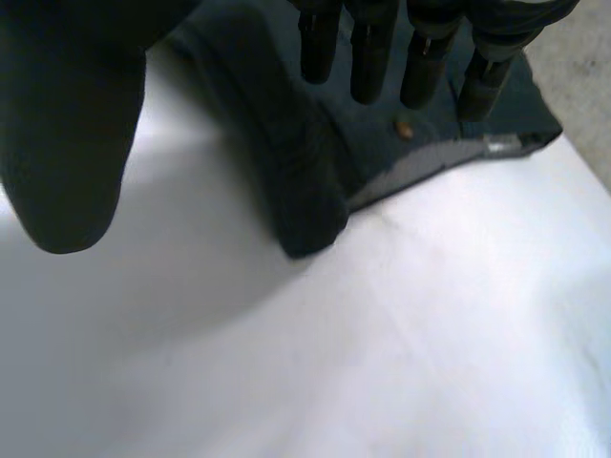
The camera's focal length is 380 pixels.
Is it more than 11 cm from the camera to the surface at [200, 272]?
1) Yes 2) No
1
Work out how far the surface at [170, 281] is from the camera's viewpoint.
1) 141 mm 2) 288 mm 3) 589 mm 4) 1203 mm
1
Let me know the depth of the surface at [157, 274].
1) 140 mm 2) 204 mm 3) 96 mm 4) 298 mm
1
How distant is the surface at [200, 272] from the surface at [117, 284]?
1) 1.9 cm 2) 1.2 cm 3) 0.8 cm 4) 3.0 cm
4
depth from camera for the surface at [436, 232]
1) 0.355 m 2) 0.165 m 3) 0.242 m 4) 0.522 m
3
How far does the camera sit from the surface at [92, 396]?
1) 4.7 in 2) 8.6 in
1
